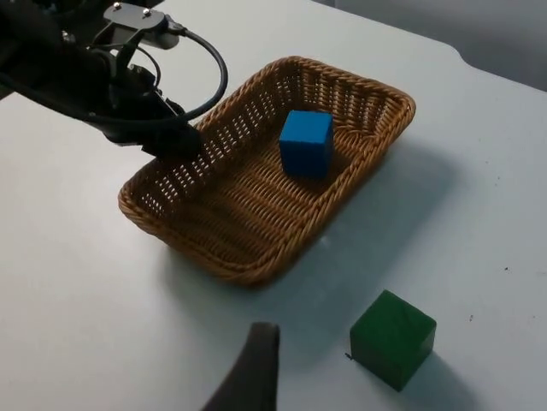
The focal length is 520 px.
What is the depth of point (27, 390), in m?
0.471
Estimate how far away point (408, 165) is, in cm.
59.0
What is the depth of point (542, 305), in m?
0.461
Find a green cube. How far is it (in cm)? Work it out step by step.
Position in the image: (391, 337)
Edge pixels: (369, 369), (415, 307)
Apparent size = √((415 - 369)² + (369 - 307)²) = 77 px
Real size ≈ 6.5 cm
Depth = focal length × real size / apparent size = 520 × 6.5 / 77 = 43.9 cm
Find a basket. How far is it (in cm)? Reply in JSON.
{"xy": [226, 207], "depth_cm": 57.4}
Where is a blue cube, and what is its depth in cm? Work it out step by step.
Position in the image: (306, 145)
Edge pixels: (304, 177), (308, 111)
Apparent size = √((308 - 304)² + (177 - 111)²) = 66 px
Real size ≈ 7.2 cm
Depth = focal length × real size / apparent size = 520 × 7.2 / 66 = 56.7 cm
